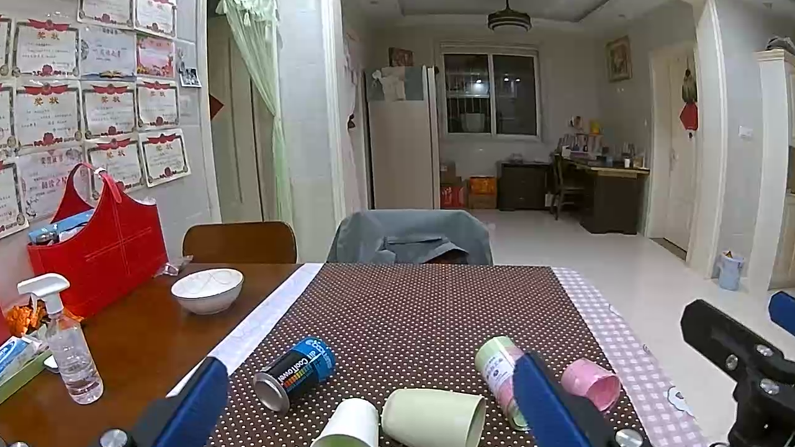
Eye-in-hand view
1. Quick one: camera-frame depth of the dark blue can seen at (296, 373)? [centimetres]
48.6 cm.
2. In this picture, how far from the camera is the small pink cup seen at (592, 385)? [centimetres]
40.1 cm.
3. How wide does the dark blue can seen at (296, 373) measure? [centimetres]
5.9 cm.
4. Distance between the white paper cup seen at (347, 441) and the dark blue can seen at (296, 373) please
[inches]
5.3 in.
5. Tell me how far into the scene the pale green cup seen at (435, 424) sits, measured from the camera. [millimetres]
371 mm.
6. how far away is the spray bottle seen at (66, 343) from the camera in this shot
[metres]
0.452 m.
